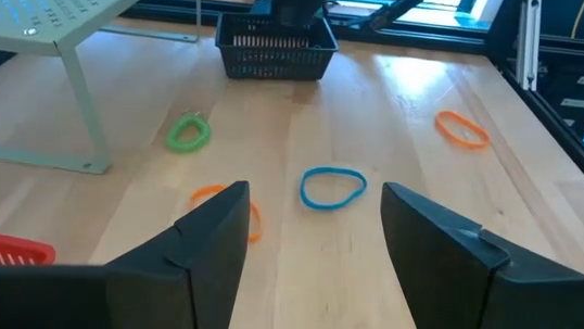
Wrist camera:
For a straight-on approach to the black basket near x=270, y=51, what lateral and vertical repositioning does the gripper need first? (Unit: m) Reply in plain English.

Shift it 0.026 meters left and 0.005 meters up.

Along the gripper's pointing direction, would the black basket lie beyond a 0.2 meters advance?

Yep

